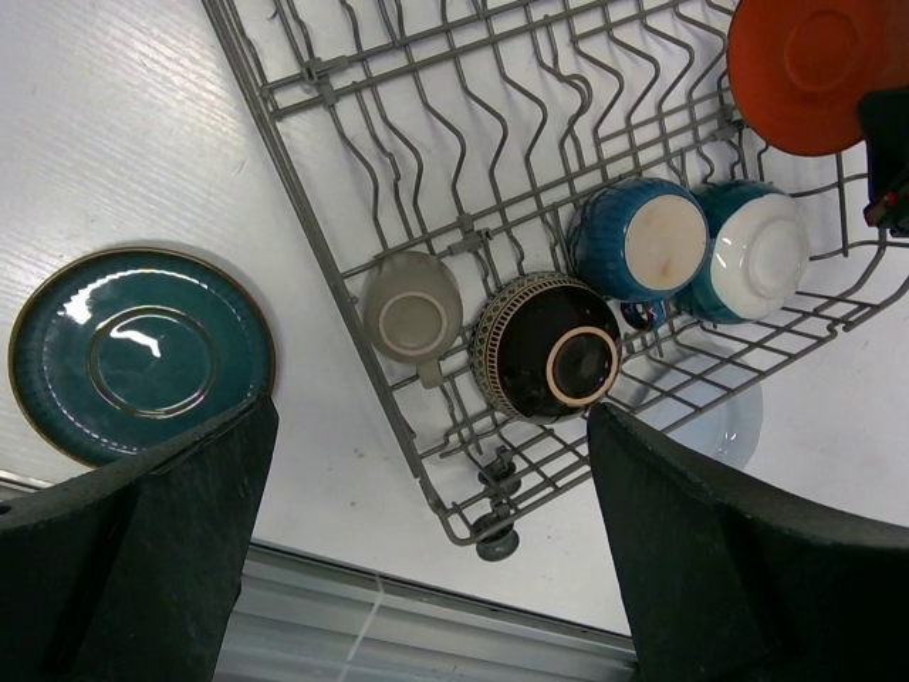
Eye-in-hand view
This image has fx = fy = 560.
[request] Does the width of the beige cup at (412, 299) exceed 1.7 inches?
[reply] yes
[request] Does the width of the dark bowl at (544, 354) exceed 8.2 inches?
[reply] no
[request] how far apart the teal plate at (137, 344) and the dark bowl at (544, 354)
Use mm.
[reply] 247 millimeters
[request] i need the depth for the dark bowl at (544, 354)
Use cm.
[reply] 35.3 centimeters
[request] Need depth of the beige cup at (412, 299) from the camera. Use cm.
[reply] 32.2 centimeters
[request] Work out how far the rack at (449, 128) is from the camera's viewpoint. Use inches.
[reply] 14.2 inches
